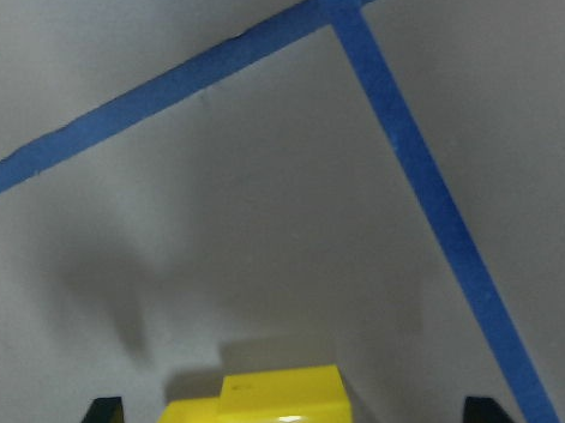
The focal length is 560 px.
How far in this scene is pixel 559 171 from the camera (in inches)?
7.19

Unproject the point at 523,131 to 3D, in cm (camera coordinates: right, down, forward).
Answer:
(7.6, -2.6, 18.1)

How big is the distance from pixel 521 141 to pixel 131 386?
0.150m

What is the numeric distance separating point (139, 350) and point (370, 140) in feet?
0.336

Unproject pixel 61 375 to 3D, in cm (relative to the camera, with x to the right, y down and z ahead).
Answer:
(-7.4, 5.5, 18.3)

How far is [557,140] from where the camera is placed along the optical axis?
0.182 metres

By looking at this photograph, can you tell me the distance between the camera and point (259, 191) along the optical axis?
17.9 cm

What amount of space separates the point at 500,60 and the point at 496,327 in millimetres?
86

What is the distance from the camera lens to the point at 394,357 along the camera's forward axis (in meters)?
0.186

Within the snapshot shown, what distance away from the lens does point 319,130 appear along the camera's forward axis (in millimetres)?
178

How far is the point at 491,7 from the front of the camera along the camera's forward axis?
177 mm

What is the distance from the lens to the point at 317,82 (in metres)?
0.177

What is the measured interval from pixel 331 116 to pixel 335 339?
7.3 centimetres

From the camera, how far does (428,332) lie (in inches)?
7.30

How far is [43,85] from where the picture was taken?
17.4 centimetres

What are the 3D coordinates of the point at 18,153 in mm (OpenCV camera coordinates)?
(-85, -19, 175)

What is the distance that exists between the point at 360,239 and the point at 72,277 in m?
0.095

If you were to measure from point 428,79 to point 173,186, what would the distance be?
8.8 centimetres
